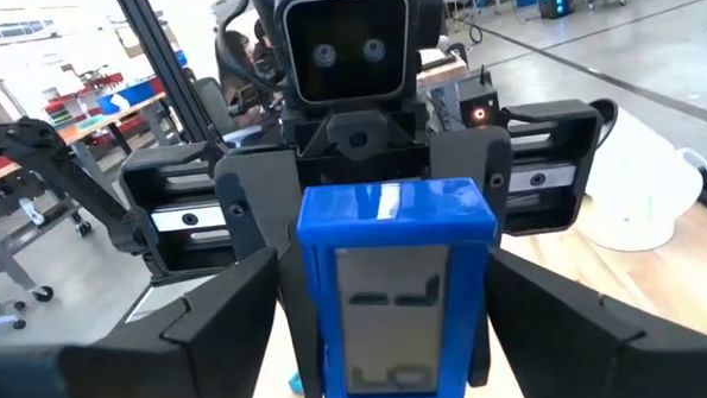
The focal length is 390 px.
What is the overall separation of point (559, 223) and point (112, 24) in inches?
241.28

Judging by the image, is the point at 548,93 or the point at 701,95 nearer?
the point at 701,95

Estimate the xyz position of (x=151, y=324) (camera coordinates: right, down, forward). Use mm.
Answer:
(-34, 21, 63)

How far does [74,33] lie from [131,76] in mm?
737

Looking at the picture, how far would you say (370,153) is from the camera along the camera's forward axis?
143 mm

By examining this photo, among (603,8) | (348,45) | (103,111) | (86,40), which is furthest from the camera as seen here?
(603,8)

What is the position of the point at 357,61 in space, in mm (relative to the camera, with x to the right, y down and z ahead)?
(1, -51, 142)

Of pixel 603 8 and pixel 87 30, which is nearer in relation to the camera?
pixel 87 30

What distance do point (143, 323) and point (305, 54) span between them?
0.347 ft

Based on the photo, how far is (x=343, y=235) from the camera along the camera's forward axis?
0.067m

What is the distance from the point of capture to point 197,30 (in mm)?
4668

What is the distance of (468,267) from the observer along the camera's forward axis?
7.1 centimetres

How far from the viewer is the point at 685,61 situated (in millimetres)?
3073

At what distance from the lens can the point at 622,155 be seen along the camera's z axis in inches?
17.83

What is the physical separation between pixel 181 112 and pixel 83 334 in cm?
244.2

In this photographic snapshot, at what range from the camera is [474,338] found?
9.0 cm

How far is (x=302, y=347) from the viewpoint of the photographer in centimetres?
9.6

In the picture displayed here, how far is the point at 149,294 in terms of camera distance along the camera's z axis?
2.586 metres

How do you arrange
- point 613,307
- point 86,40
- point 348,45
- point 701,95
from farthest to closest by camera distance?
point 86,40 → point 701,95 → point 348,45 → point 613,307

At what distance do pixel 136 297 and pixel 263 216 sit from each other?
9.689ft

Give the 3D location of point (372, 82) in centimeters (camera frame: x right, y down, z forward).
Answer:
(0.7, -4.5, 14.8)

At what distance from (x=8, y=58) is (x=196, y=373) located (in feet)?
19.060
